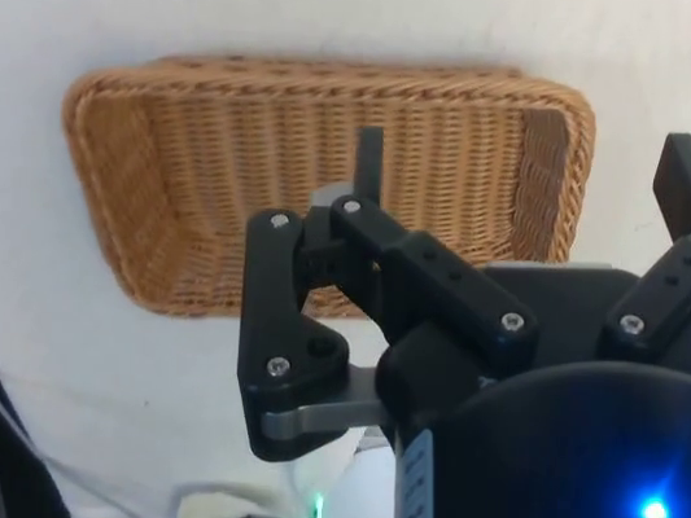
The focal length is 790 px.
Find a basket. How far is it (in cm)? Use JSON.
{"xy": [158, 198], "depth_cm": 52.3}
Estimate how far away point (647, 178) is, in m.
0.54
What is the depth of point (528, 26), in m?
0.47
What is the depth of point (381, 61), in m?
0.48
